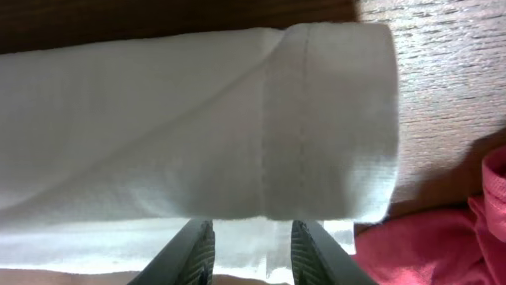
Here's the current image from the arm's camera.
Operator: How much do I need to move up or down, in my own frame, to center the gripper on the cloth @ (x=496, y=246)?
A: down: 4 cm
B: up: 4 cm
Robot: A: down: 4 cm
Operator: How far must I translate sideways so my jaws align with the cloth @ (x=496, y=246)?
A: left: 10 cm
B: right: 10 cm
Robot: B: right: 10 cm
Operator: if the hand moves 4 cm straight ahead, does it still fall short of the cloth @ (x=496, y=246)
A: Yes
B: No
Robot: B: No
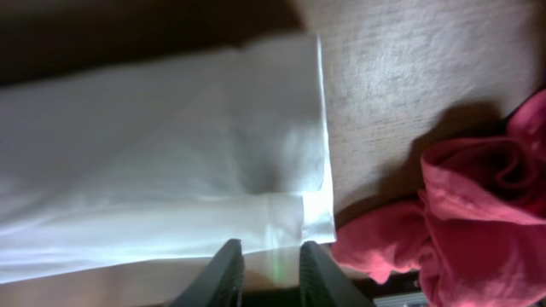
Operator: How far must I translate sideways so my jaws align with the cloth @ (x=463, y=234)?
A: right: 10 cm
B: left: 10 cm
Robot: A: right: 10 cm
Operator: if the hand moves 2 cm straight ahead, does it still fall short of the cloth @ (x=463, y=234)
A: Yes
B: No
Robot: A: Yes
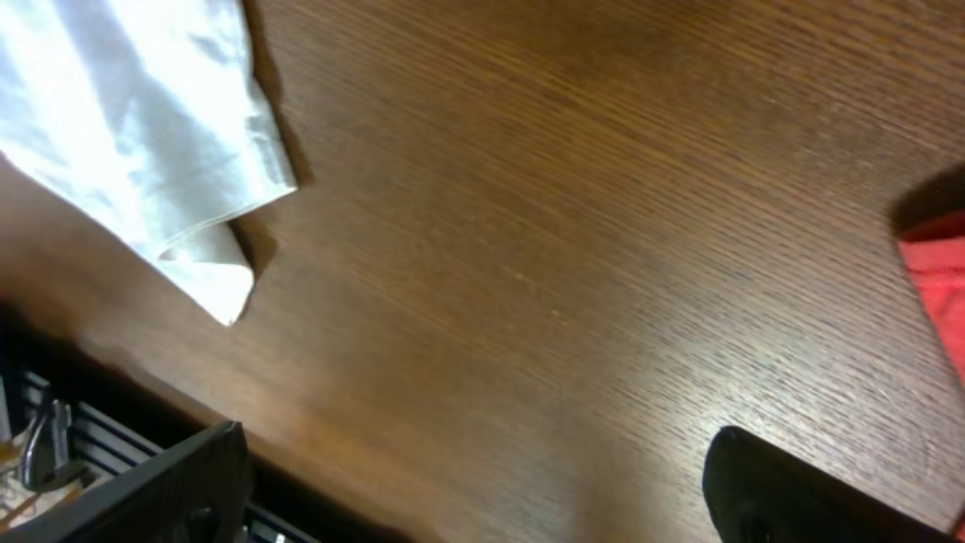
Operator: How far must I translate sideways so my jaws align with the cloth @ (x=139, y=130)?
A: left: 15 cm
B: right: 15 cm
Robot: A: left: 15 cm
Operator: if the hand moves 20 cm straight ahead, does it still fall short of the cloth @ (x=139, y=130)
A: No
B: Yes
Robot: A: No
